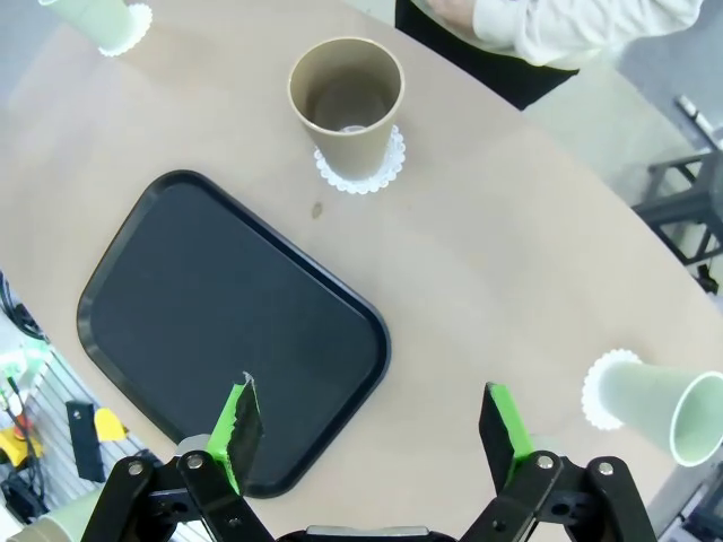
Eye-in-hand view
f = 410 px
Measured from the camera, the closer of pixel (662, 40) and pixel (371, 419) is pixel (371, 419).
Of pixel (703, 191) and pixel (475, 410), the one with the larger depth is pixel (703, 191).
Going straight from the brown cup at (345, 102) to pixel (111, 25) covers 14.5 in.
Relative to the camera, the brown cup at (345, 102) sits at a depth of 14.8 in.
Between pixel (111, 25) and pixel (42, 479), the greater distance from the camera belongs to pixel (42, 479).
